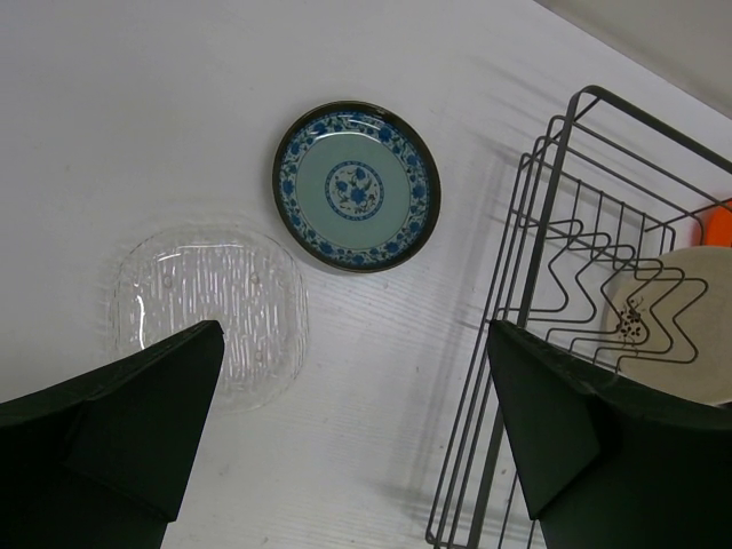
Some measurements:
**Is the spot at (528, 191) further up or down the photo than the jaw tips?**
up

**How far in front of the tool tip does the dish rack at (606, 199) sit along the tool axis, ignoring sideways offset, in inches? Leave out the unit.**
11.6

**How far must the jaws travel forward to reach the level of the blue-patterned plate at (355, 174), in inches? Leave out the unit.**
9.4

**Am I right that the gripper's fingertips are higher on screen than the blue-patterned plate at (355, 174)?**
no

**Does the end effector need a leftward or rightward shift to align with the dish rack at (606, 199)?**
right

